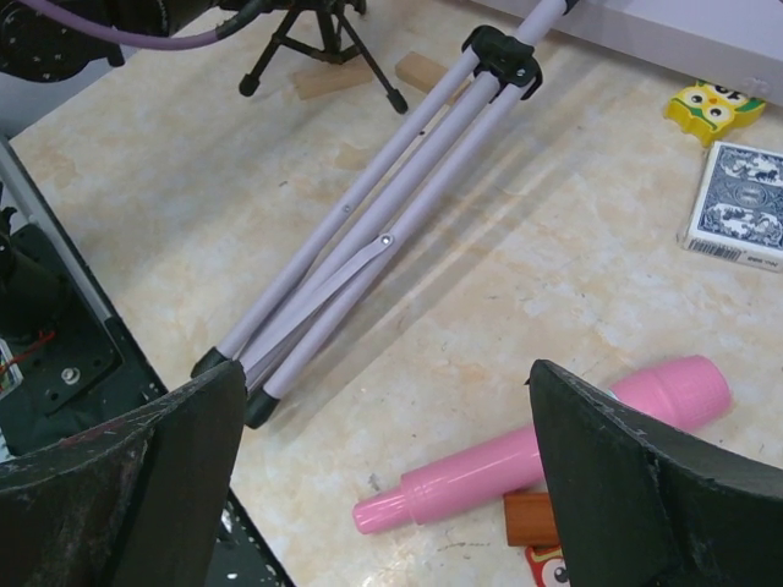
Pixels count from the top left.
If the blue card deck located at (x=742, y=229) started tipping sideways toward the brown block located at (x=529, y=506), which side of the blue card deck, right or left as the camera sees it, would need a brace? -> left
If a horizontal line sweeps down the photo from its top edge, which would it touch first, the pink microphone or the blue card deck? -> the blue card deck
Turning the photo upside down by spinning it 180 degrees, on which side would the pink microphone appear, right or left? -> left
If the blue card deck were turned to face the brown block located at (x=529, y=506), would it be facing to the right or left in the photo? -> left
